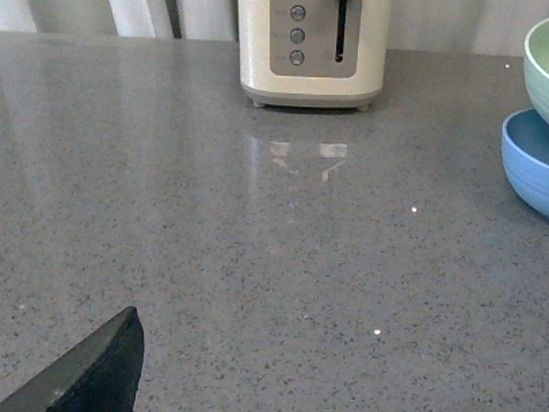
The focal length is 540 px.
(1) For this photo, is point (14, 33) or point (320, 179) closer to the camera?
Solution: point (320, 179)
(2) Camera distance of point (542, 142) in m? A rough figure will do. Just the number.
Solution: 0.44
(3) What's the z-distance of point (236, 245) from the camera in m? A rough figure will do. Just the number.
Solution: 0.37
(4) Does point (300, 171) fall at a range of less than 1.1 m from the camera? (Y/N)
Solution: Y
